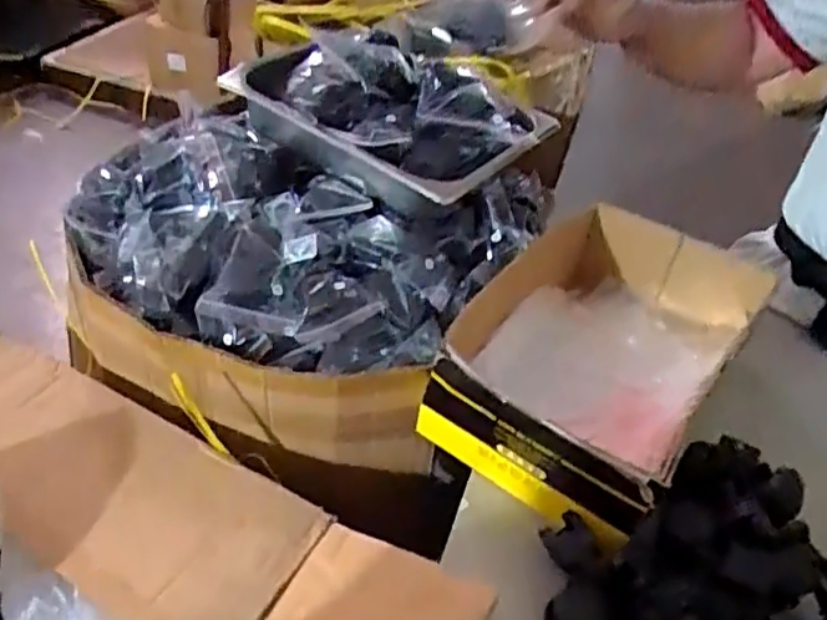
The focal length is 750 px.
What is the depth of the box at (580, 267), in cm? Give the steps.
Edges: (665, 225), (506, 491)
Real span ≈ 30.9 cm
Span in the image = √((665 − 506)² + (491 − 225)²) = 310 px
Distance = focal length × real span / span in the image = 750 × 30.9 / 310 = 74.8 cm
